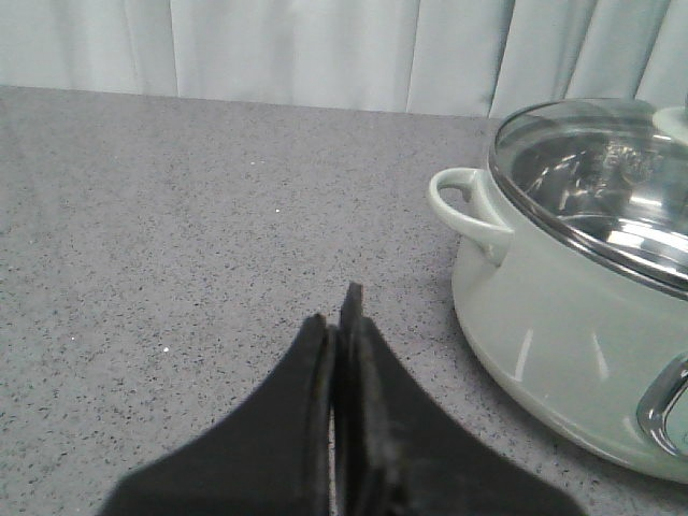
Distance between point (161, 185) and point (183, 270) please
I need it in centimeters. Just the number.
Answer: 14.7
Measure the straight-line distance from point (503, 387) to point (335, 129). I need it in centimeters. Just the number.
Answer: 43.7
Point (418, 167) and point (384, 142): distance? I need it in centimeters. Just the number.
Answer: 7.4
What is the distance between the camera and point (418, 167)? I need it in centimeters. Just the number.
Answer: 60.4
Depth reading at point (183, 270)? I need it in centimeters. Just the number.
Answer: 43.1
